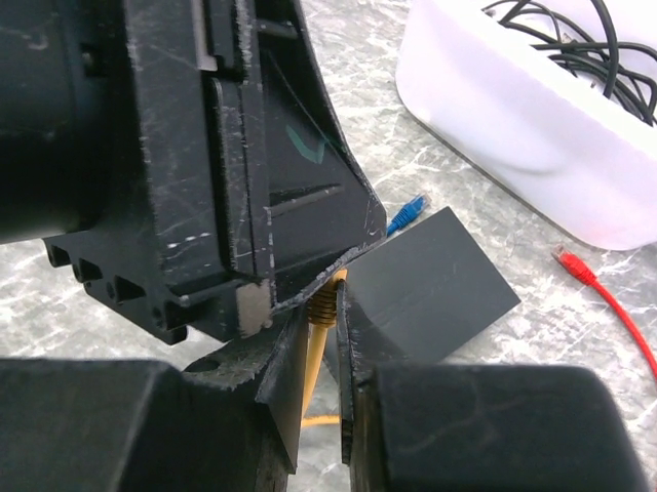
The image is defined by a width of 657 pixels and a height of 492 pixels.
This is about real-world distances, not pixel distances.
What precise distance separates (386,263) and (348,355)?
0.798 feet

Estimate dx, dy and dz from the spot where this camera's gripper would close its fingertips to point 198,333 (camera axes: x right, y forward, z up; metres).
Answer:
(-0.101, 0.163, -0.051)

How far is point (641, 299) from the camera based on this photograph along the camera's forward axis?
1.204 ft

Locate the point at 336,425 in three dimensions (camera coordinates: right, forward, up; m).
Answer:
(0.000, 0.298, -0.135)

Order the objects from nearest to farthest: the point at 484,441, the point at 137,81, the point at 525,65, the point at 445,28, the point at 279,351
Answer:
the point at 484,441, the point at 137,81, the point at 279,351, the point at 525,65, the point at 445,28

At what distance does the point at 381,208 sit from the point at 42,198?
106mm

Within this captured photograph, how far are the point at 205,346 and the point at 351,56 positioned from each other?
326mm

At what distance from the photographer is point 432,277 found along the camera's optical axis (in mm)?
324

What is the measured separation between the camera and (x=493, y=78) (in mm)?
287

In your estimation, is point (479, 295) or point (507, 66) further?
point (479, 295)

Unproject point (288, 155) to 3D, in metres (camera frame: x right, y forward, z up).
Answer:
(-0.013, 0.108, 0.024)

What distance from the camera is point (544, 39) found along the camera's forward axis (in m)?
0.44

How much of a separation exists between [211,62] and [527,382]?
0.07 meters

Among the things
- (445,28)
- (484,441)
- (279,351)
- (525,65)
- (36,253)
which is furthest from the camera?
(36,253)

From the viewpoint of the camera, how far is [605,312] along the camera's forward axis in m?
0.36

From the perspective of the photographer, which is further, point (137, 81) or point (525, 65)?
point (525, 65)

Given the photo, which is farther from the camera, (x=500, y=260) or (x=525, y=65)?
(x=500, y=260)

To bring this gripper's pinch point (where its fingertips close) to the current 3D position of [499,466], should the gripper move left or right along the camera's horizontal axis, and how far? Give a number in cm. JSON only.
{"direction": "right", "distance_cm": 1.7}

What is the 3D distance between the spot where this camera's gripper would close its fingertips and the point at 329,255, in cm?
2.8

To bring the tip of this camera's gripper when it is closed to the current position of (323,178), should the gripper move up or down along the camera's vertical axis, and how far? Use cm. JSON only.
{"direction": "up", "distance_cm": 3.8}

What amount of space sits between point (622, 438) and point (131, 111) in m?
0.07

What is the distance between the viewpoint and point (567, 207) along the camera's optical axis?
0.35m

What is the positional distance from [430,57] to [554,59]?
0.21 metres

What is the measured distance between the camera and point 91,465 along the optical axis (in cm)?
2.9

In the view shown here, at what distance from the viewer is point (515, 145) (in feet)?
1.08

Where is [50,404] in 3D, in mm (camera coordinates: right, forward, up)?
(-23, 32, -13)

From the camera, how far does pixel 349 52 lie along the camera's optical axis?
43.3cm
